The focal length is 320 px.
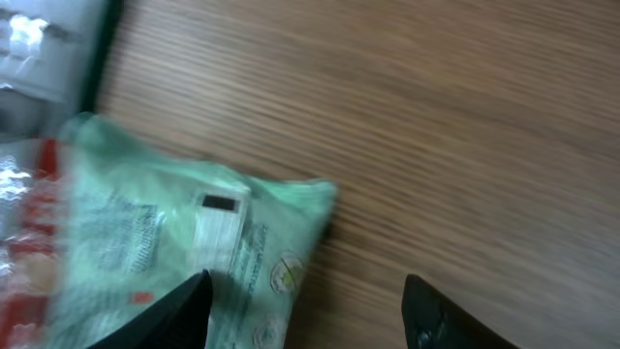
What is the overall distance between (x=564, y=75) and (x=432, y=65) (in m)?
0.043

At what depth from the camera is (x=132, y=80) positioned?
0.128 meters

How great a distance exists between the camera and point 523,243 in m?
0.109

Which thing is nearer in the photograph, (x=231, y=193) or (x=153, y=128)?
(x=231, y=193)

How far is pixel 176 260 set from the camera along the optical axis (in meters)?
0.097

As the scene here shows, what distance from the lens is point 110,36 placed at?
124 mm

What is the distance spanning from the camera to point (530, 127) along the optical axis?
107 millimetres

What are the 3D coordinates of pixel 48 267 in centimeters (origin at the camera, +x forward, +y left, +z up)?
(11.7, 9.7, -3.5)

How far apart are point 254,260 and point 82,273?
0.060 m

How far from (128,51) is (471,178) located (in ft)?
0.466

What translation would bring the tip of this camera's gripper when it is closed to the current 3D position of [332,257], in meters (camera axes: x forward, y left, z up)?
(0.023, -0.010, 0.003)

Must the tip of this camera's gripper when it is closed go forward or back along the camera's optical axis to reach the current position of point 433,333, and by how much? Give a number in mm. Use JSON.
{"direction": "back", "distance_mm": 22}

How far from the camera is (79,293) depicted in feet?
0.342

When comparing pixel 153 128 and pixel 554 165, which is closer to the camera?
pixel 554 165

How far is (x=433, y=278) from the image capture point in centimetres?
11.3

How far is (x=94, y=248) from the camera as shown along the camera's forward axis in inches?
4.00

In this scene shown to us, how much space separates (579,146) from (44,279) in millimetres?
198

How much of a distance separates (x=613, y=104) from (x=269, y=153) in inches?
4.67

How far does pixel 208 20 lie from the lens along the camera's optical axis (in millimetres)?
123

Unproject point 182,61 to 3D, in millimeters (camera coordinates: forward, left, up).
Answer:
(124, 49, 45)

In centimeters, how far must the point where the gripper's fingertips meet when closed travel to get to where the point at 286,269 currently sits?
0.8

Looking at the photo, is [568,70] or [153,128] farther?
[153,128]

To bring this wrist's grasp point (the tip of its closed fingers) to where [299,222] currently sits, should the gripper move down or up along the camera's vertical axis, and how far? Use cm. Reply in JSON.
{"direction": "up", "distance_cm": 1.9}

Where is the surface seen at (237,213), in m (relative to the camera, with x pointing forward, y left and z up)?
(0.094, 0.021, -0.012)

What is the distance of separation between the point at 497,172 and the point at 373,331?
2.87 inches
